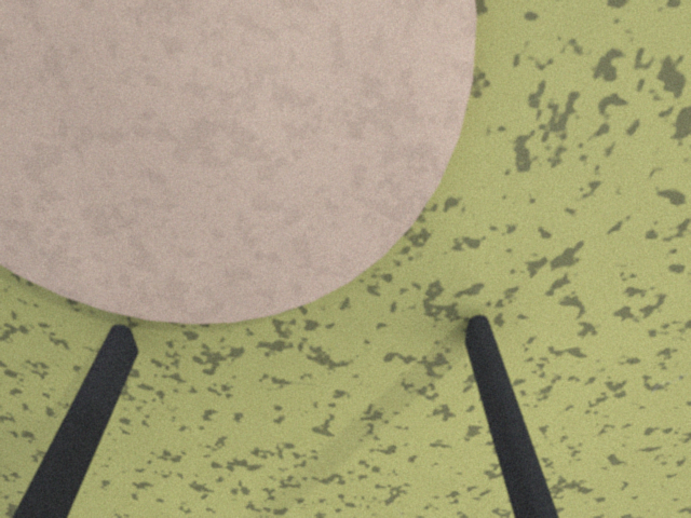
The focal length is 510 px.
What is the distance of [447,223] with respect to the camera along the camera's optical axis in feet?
0.309

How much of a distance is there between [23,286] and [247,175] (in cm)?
5.7

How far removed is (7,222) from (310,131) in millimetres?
58

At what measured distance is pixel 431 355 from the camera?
0.372 ft

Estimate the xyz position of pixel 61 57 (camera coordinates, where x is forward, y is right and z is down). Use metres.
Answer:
(0.075, -0.042, -0.030)

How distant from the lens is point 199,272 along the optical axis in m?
0.097

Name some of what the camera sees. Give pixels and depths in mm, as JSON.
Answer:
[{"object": "coaster", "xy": [221, 145], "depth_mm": 82}]

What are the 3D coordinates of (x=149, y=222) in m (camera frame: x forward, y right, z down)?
(0.091, -0.035, -0.006)

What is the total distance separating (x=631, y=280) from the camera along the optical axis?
0.100m

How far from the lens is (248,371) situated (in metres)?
0.118

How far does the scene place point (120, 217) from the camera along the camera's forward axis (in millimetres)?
90

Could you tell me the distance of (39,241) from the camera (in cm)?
9.4

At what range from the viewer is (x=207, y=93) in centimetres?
7.8
